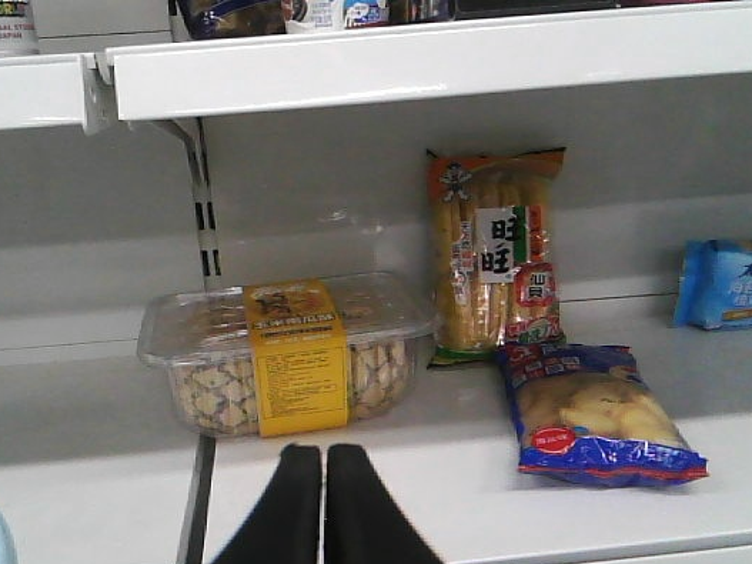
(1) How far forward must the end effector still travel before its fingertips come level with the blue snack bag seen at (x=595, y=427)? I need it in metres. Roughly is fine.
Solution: 0.32 metres
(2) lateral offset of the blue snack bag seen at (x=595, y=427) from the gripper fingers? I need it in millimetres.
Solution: Right 186 millimetres
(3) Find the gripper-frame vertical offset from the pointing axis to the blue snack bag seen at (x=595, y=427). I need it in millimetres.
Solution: Down 169 millimetres
